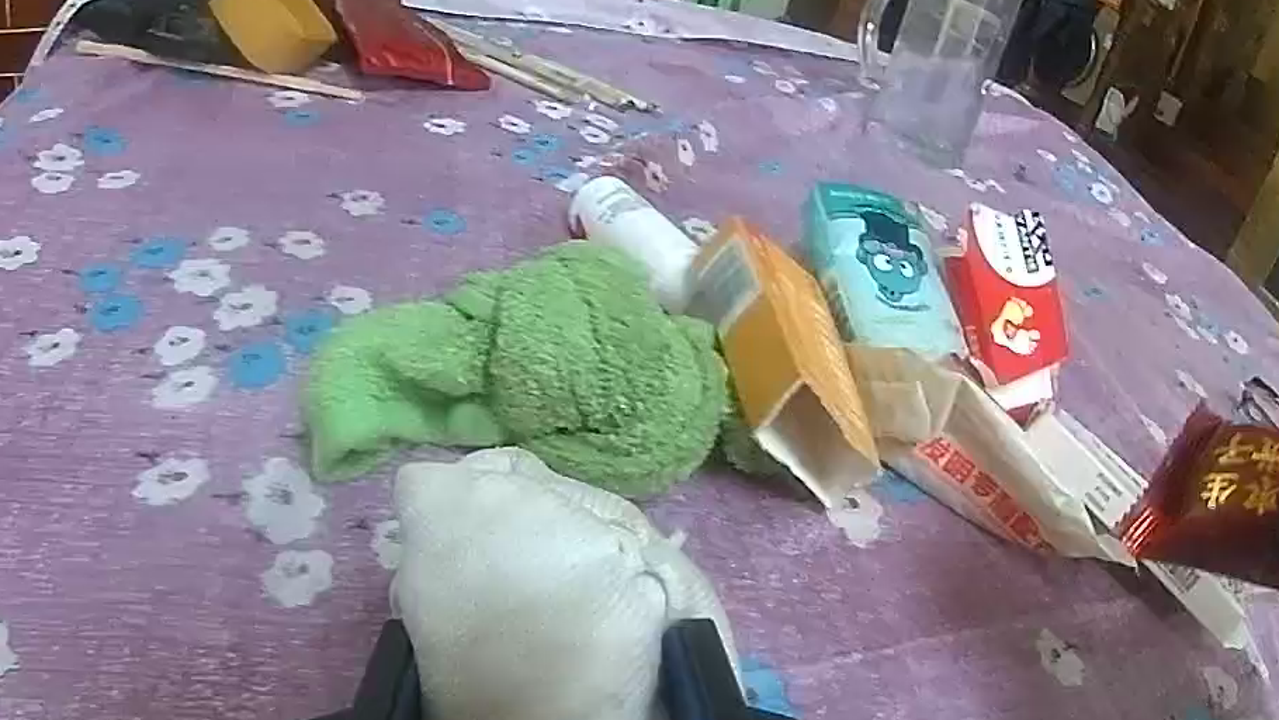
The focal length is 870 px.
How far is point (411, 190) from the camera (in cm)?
37.8
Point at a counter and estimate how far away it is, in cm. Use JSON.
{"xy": [108, 495], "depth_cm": 21.6}
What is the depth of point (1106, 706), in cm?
21.8
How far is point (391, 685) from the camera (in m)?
0.103
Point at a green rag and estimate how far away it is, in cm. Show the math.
Location: (530, 369)
Opposite edges: (314, 350), (728, 379)
Size in the image = sqrt((728 - 314)**2 + (379 - 350)**2) = 415 px
True size ~ 11.2 cm
Depth = focal length * true size / size in the image = 870 * 11.2 / 415 = 23.5 cm
